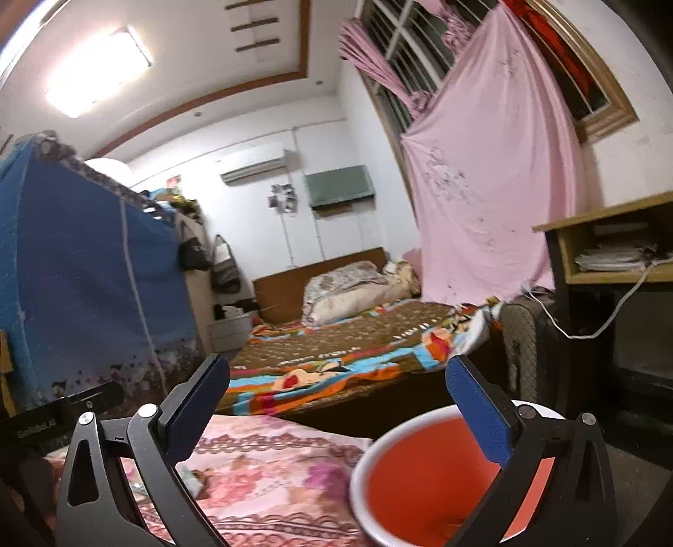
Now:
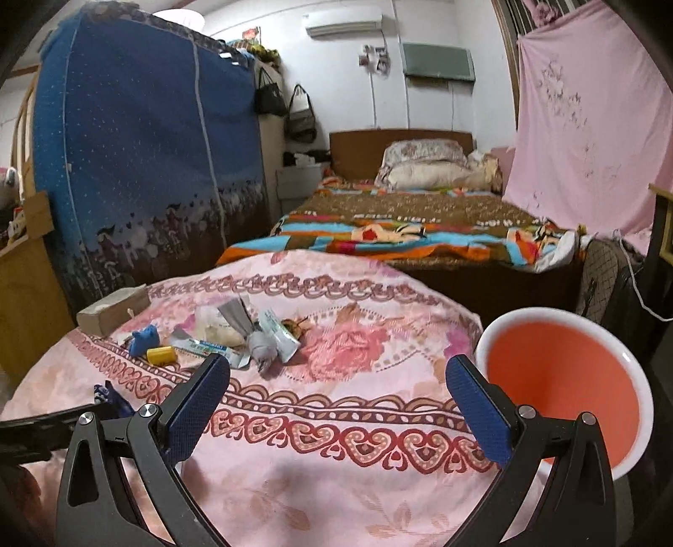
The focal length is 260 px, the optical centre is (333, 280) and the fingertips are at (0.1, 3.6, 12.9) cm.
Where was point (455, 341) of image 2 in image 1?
[315, 472]
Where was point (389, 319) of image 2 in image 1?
[266, 463]
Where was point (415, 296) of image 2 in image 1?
[292, 442]
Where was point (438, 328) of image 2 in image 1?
[301, 465]
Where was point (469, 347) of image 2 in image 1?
[329, 475]
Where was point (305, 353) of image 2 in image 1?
[208, 492]
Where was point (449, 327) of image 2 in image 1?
[314, 462]
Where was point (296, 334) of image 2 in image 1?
[201, 479]
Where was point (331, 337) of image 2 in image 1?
[226, 480]
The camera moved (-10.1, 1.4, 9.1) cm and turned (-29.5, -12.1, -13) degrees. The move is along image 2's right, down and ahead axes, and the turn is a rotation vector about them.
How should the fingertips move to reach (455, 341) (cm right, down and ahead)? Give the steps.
In image 1: (315, 472)
Lens distortion: too large to triangulate
Estimated depth ~ 20.4 cm
Right of the camera ~ 10.6 cm
Down from the camera ~ 5.3 cm
Offset = (right, down, depth) - fingertips = (10.6, 5.3, 20.4) - (0.1, 3.6, 12.9) = (10.5, 1.7, 7.5) cm
Between the fingers? no
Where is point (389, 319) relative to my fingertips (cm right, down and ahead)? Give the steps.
In image 1: (266, 463)
Lens distortion: too large to triangulate
Estimated depth ~ 23.7 cm
Right of the camera = (x - centre x) * depth / focal length = (389 - 333) * 23.7 / 260 = 5.1 cm
Down from the camera = (y - centre y) * depth / focal length = (319 - 280) * 23.7 / 260 = 3.6 cm
Offset = (right, down, depth) - fingertips = (5.1, 3.6, 23.7) - (0.1, 3.6, 12.9) = (5.0, 0.0, 10.8) cm
Between the fingers? no
